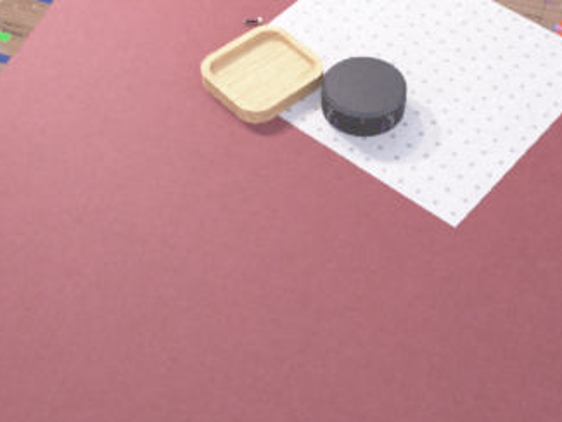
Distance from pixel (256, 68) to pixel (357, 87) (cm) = 11.7
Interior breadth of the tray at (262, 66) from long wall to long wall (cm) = 8.2
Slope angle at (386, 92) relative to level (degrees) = 0
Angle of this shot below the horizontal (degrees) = 53
